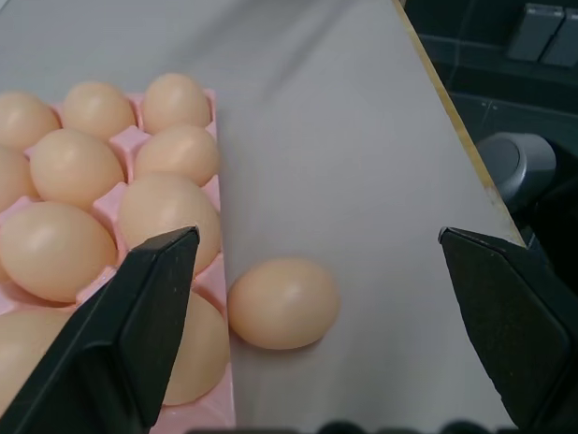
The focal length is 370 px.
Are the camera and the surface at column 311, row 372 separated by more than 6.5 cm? Yes.
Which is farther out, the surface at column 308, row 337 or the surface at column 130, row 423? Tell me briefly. The surface at column 308, row 337 is further.
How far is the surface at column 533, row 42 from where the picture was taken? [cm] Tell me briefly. About 93.3 cm.
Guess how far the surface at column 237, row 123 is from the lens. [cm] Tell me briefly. Roughly 24.7 cm.
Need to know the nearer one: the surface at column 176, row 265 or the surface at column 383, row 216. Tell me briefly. The nearer one is the surface at column 176, row 265.
